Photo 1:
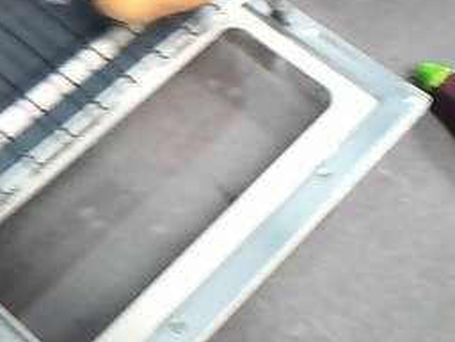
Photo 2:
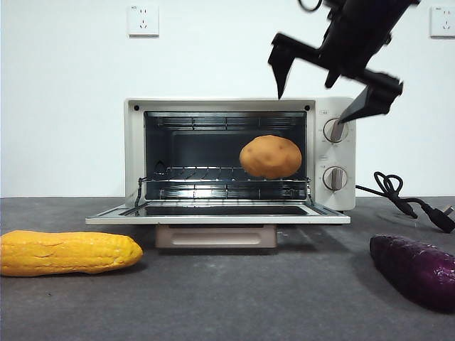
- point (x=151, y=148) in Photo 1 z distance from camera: 515 mm
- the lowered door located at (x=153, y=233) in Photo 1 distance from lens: 484 mm
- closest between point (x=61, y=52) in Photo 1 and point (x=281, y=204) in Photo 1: point (x=281, y=204) in Photo 1
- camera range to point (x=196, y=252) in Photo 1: 435 mm
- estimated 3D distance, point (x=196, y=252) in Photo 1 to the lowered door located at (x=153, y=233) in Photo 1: 56 mm
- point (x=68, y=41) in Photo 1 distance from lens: 527 mm
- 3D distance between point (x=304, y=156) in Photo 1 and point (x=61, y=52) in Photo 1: 173 mm
